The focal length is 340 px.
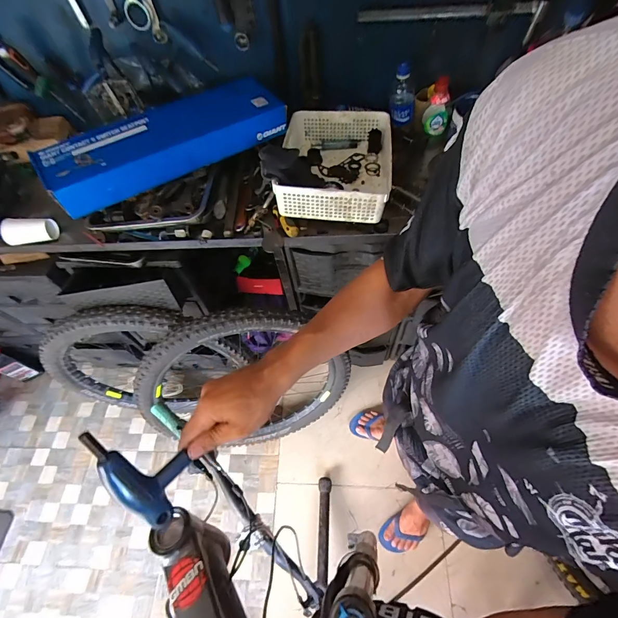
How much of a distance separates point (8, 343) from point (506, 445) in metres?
1.858

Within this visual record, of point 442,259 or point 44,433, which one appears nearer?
point 442,259

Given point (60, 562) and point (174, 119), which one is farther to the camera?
point (60, 562)

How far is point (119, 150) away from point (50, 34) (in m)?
0.412

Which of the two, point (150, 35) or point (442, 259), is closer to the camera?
point (442, 259)

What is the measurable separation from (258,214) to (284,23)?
1.502 ft

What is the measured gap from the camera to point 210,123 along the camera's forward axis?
72.6 cm

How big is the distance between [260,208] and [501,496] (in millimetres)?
691

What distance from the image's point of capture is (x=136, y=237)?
828mm

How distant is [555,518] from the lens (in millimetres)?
244

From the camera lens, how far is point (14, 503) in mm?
1330

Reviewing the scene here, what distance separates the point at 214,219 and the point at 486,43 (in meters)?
0.732

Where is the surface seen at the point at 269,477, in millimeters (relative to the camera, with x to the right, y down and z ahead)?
(-153, 656, 1309)

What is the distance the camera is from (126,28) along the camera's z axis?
0.768 m

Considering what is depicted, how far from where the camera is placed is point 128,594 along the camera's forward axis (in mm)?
1169

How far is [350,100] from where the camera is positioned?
885 millimetres

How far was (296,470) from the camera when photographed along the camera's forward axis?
4.328 ft

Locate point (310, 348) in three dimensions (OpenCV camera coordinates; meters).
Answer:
(0.002, 0.049, 0.415)

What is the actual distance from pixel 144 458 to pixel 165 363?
67.6 cm

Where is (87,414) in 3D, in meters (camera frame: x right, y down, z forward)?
(-0.994, 0.476, 1.512)

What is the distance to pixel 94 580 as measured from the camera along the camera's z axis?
119.3 cm

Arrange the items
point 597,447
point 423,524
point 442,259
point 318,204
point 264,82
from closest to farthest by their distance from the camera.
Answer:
point 597,447 < point 442,259 < point 318,204 < point 264,82 < point 423,524

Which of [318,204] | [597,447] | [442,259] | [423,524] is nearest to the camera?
[597,447]
